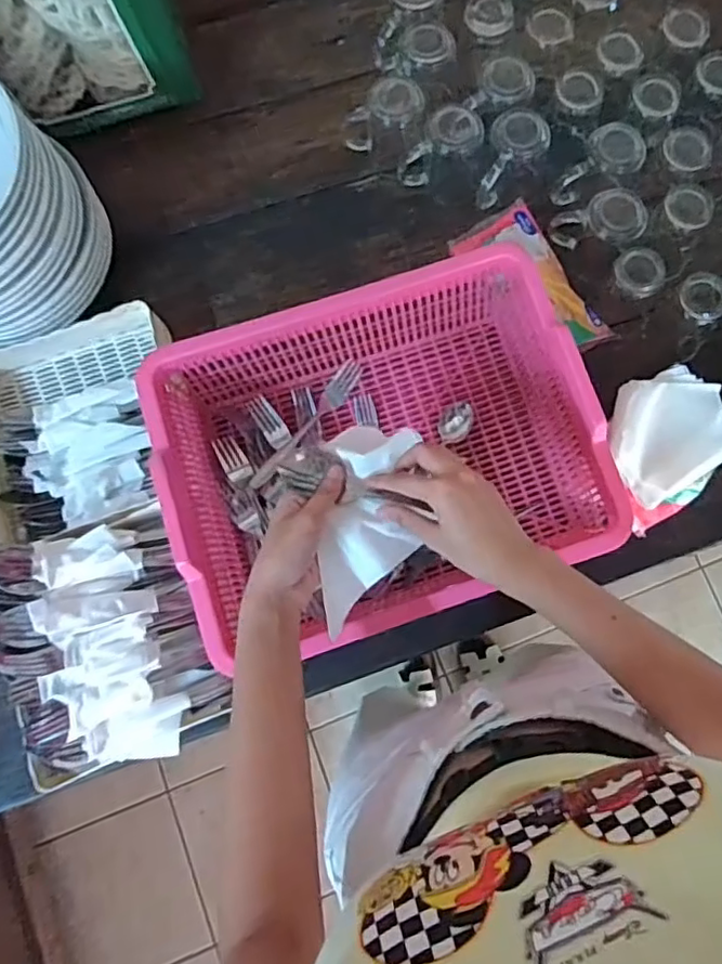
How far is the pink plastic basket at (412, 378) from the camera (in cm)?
62.3
